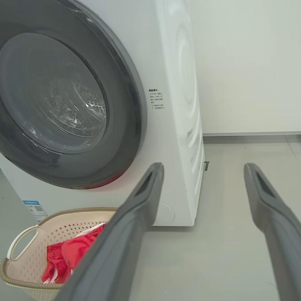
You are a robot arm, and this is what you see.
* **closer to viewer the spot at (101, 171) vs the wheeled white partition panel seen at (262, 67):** The spot at (101, 171)
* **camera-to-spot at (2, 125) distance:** 57.8cm
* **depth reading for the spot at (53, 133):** 62.1cm
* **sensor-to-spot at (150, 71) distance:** 45.7cm
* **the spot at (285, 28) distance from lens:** 76.7cm
